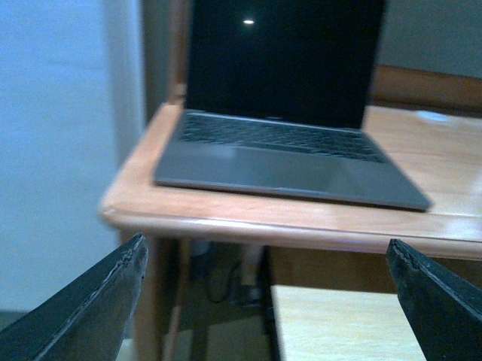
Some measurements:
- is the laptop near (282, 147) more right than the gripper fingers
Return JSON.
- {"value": true}
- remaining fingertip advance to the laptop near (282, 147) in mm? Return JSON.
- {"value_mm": 298}
